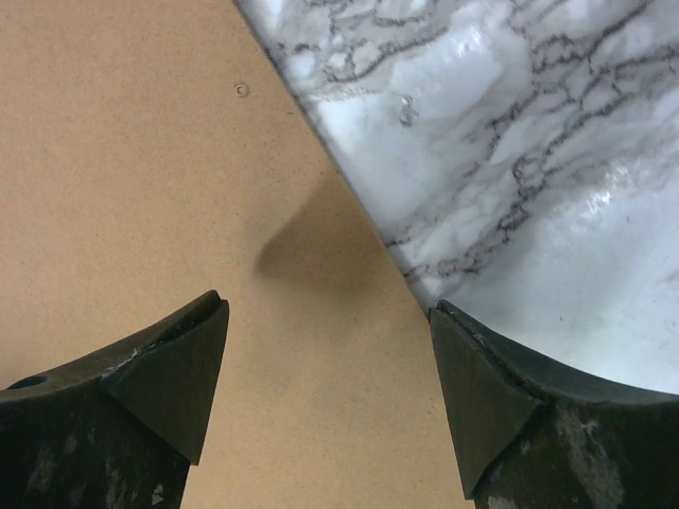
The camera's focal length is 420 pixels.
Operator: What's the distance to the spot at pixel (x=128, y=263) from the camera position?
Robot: 7.2 inches
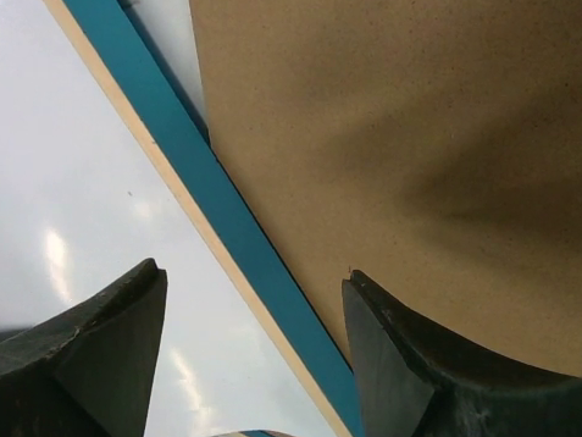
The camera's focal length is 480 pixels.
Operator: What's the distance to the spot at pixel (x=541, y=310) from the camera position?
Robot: 5.8 inches
